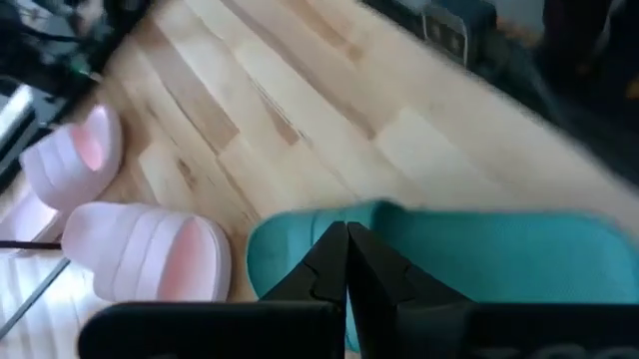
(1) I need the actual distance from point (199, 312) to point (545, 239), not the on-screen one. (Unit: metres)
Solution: Close to 0.245 m.
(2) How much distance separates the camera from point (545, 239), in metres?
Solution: Its depth is about 0.215 m.
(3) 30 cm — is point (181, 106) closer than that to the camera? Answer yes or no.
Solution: No.
